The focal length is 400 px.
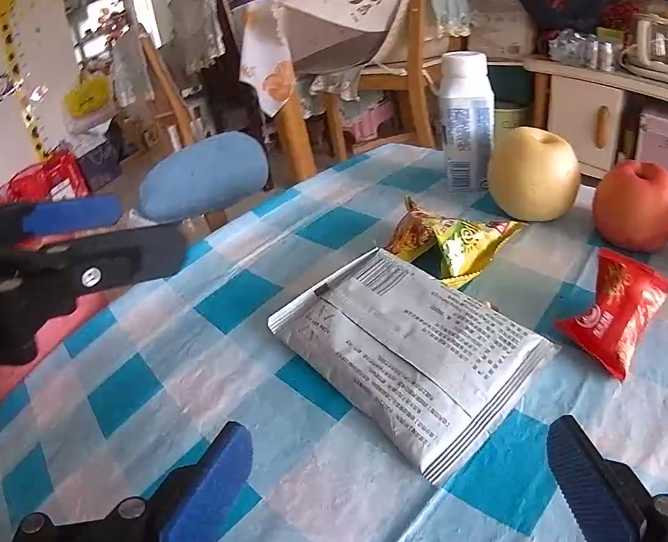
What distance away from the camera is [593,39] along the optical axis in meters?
0.883

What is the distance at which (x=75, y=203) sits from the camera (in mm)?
185

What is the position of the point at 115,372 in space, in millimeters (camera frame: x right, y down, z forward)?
(-171, 71, 267)

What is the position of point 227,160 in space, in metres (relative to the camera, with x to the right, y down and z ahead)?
(-0.204, -0.209, 0.718)

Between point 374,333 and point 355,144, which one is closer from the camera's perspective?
point 374,333

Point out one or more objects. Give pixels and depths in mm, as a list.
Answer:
- white milk bottle (468, 119): 324 mm
- silver-white flat wrapper (412, 346): 199 mm
- crumpled yellow-green wrapper (454, 239): 249 mm
- red snack packet (616, 310): 180 mm

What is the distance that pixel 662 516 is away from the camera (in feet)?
0.155

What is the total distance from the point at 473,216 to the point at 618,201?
12.8 centimetres

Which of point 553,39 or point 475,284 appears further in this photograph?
point 553,39

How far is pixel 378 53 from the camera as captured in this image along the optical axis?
122.4 cm

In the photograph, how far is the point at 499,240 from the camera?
25.8 cm

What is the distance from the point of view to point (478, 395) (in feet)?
0.571

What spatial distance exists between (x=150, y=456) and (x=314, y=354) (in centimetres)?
11.9

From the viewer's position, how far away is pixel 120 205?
20.5 cm

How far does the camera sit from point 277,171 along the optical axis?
5.431ft

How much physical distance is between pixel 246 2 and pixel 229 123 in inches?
26.05

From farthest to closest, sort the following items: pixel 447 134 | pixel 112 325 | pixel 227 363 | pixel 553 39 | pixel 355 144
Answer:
1. pixel 355 144
2. pixel 553 39
3. pixel 447 134
4. pixel 112 325
5. pixel 227 363

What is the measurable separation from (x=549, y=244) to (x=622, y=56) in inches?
46.04
